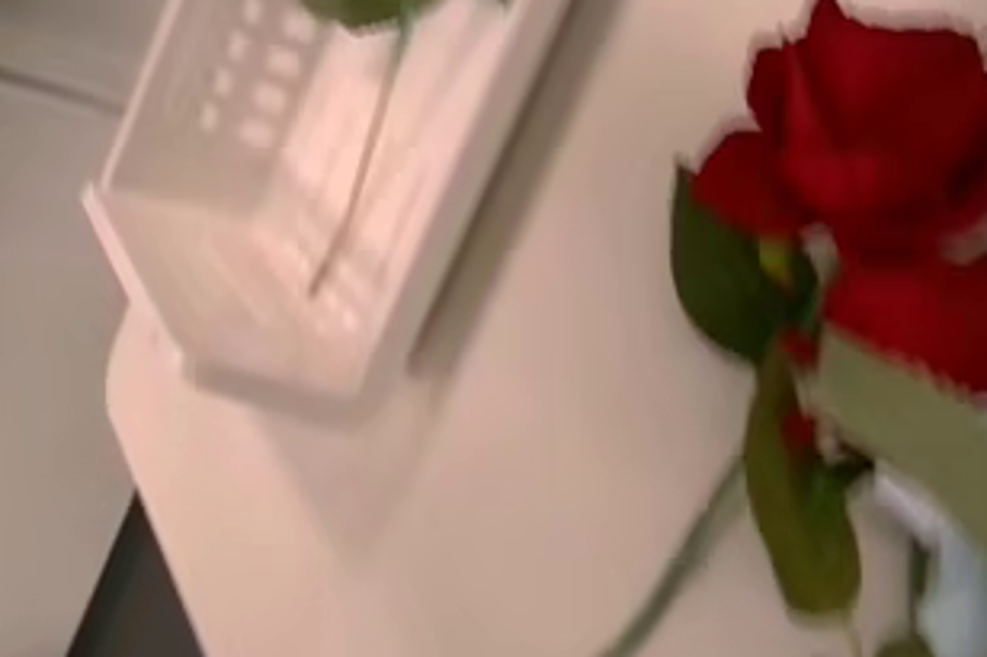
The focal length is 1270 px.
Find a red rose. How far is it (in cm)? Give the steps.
Position in the image: (870, 136)
Opposite edges: (833, 231), (935, 28)
Size in pixels = sqrt((935 - 833)**2 + (231 - 28)**2) = 227 px
Real size ~ 6.3 cm
Distance = focal length * real size / size in pixels = 1270 * 6.3 / 227 = 35.2 cm
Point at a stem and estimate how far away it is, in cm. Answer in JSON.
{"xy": [629, 636], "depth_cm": 45.9}
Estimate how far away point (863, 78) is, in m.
0.351
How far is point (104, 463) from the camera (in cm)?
271.0
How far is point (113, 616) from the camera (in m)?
2.764
